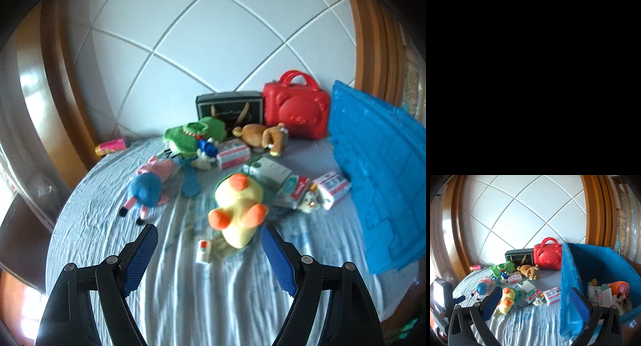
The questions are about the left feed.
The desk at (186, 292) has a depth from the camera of 0.28 m.
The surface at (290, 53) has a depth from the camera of 0.51 m.
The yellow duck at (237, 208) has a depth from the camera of 0.33 m.
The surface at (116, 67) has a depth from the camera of 0.54 m.
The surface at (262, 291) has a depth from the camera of 0.26 m.
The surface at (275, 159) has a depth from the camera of 0.55 m.
